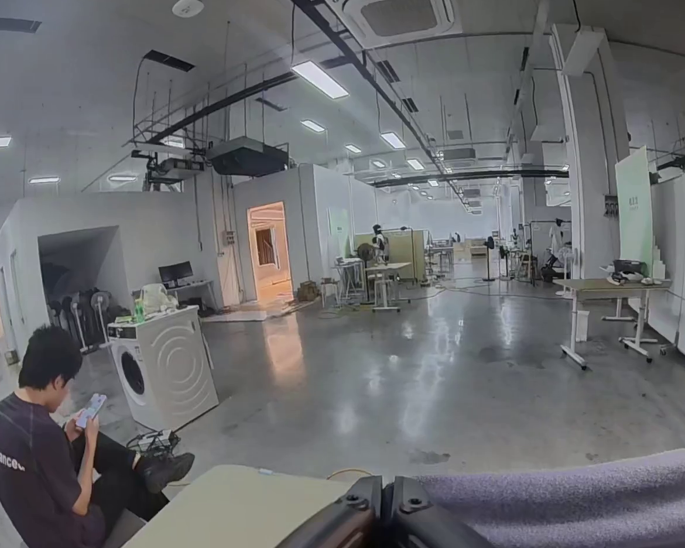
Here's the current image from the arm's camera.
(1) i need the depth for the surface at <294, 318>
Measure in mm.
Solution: 5798mm from the camera.
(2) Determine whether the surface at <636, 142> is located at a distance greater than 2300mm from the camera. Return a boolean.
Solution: True
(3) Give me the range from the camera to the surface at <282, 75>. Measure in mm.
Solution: Approximately 4314mm.
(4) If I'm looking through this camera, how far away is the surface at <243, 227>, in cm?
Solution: Somewhere near 778.6cm.
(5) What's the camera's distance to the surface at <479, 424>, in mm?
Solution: It's 1786mm away.
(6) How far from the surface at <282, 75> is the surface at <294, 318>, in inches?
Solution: Roughly 154.6in in a straight line.
